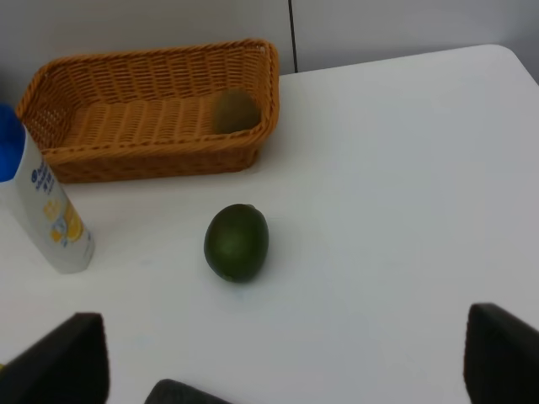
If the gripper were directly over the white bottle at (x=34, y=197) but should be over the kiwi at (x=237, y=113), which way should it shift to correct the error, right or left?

right

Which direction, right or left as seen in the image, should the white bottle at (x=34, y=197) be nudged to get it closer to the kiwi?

right

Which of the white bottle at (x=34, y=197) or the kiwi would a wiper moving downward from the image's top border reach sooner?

the kiwi

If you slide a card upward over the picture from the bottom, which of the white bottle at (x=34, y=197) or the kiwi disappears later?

the kiwi

